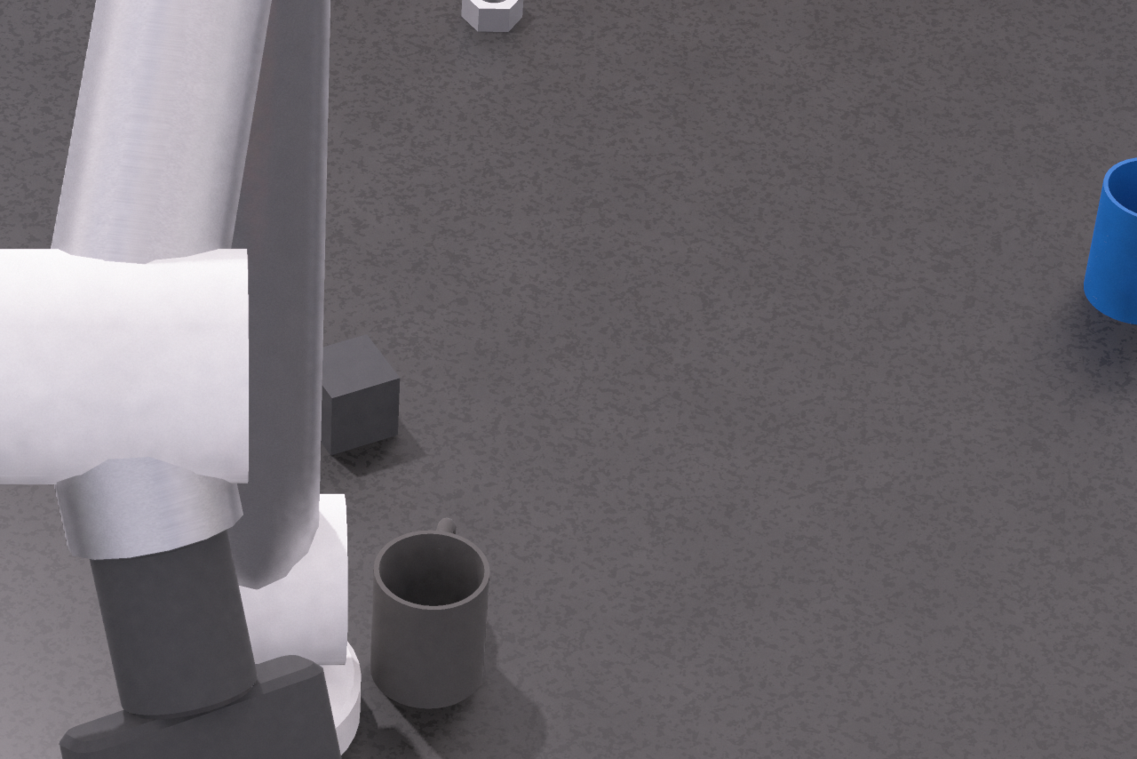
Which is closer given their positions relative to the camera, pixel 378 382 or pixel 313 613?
pixel 313 613

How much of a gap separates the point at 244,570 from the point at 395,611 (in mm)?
125

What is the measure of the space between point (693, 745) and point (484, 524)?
21.7 centimetres

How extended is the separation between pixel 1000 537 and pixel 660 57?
21.08 inches

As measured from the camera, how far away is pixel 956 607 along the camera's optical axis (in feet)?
7.128

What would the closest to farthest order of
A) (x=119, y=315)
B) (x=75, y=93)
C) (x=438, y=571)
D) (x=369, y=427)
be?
1. (x=119, y=315)
2. (x=438, y=571)
3. (x=369, y=427)
4. (x=75, y=93)

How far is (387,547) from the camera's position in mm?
2068

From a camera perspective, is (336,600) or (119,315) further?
(336,600)

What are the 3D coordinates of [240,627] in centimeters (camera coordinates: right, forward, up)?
(-13.4, 147.7, -10.2)

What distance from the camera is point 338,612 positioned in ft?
6.433

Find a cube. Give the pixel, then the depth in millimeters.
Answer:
[357,395], 2224 millimeters

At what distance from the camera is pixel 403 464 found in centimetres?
224.2

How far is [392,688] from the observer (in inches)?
81.86

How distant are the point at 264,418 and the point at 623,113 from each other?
2.379ft

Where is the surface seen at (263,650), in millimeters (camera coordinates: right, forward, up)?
(-167, 1972, -148)

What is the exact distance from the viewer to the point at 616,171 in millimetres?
2487

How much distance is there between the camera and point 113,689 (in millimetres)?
2078

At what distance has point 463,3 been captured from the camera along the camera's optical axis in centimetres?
261.1
